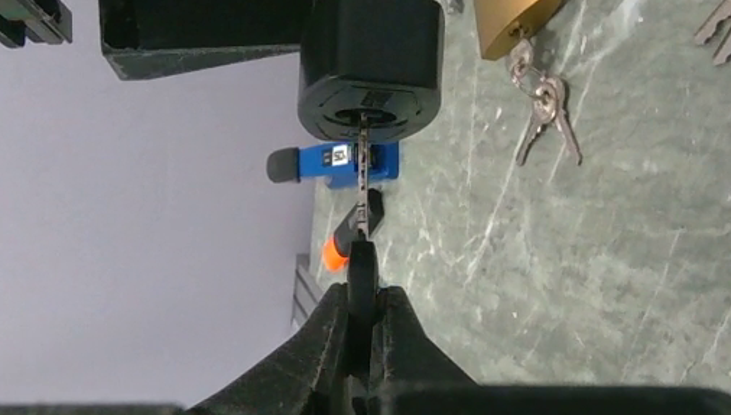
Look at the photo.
From the viewpoint of this shot, is pixel 665,25 under 30 centimeters away?
=> yes
how far away is pixel 598,370 from the camera in this shot
Answer in cm. Roughly is fine. Number only.
=> 25
In the actual world, pixel 457,308 is how far from pixel 478,126 (cm)? Roughly is fine. Number only.
=> 11
